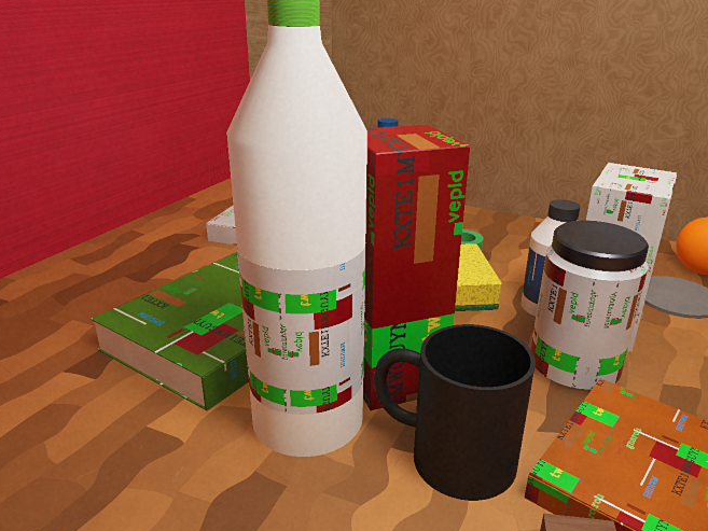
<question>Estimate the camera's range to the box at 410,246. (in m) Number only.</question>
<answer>0.432</answer>
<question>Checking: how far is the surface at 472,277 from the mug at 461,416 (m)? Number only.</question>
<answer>0.275</answer>
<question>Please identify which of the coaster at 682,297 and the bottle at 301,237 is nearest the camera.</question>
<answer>bottle</answer>
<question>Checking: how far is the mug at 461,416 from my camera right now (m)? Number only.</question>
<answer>0.375</answer>
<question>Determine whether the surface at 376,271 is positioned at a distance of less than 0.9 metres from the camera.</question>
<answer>Yes.</answer>
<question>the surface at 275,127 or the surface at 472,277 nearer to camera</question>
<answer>surface at 275,127</answer>
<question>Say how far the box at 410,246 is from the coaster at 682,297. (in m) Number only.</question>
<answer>0.399</answer>
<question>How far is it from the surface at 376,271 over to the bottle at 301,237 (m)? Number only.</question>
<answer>0.086</answer>
